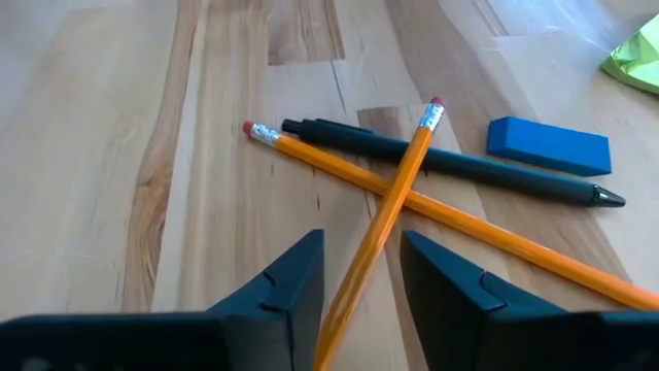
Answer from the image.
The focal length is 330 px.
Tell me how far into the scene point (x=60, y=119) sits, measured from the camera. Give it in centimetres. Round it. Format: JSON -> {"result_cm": 17}
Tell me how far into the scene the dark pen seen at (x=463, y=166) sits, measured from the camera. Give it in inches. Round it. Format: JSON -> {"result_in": 6}
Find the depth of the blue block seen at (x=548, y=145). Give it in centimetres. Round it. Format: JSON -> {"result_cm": 15}
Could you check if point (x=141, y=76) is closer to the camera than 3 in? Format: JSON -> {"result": false}
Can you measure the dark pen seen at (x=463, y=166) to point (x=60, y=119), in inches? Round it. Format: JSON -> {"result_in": 8}
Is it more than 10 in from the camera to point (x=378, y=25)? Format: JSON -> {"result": false}
